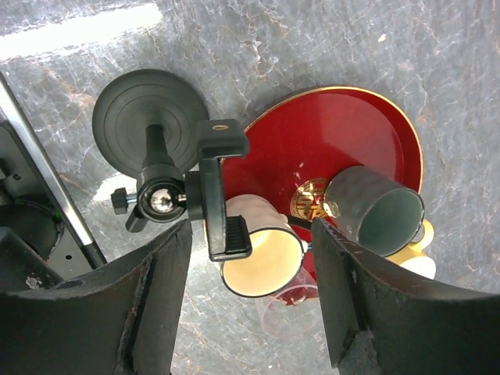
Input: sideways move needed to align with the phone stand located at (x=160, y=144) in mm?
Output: left: 71 mm
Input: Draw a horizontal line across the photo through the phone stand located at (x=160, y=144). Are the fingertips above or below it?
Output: below
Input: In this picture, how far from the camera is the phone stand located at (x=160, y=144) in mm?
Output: 237 mm
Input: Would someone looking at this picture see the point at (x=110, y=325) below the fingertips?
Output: yes
